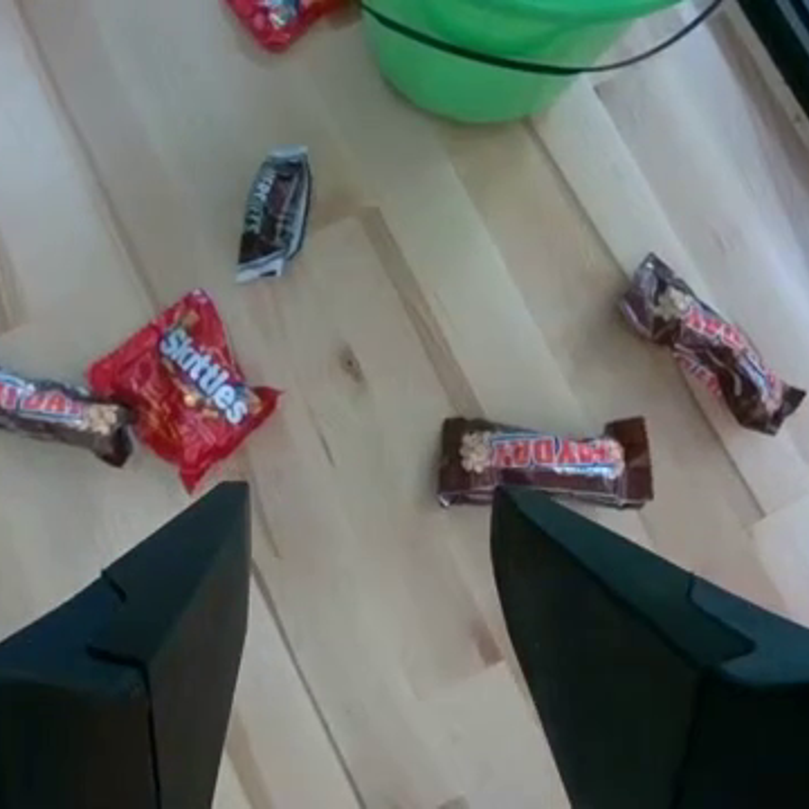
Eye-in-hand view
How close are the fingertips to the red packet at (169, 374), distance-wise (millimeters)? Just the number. 245
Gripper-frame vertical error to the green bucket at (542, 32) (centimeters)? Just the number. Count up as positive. +8.7
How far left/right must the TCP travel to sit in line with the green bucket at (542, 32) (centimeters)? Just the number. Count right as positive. +6.7
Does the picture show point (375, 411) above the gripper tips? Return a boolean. True
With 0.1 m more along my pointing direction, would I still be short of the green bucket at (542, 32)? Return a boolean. True
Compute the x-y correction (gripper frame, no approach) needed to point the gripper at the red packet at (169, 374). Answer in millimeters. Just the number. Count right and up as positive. -82, -52
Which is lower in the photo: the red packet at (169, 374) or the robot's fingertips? The robot's fingertips
